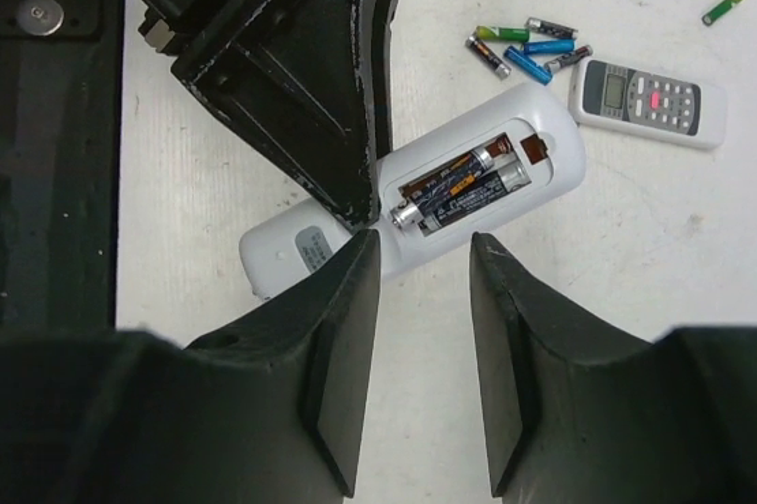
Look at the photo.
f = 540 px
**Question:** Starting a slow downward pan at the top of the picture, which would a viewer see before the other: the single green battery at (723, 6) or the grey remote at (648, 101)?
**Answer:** The single green battery.

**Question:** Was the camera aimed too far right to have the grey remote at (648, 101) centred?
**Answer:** No.

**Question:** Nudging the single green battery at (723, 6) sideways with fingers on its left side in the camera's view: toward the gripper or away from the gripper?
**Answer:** Away from the gripper.

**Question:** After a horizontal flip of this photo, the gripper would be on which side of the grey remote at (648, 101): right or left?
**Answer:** Right.

